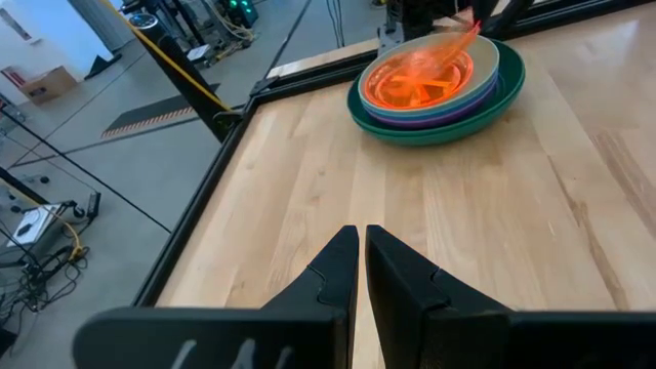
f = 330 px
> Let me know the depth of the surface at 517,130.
~41.7 cm
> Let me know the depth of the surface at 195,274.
~44.5 cm
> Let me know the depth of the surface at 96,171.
~316.2 cm
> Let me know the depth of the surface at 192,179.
~242.2 cm
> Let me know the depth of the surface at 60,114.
~510.6 cm
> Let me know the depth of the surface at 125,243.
~218.1 cm
